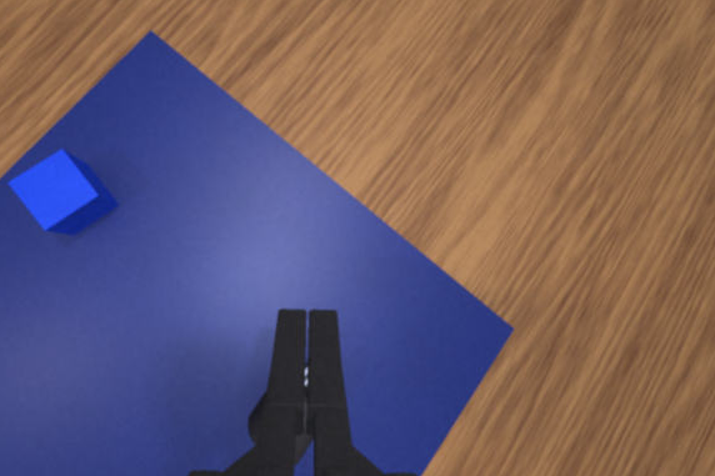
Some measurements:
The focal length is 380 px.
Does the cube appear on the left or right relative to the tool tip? left
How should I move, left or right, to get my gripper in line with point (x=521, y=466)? right
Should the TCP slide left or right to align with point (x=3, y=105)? left
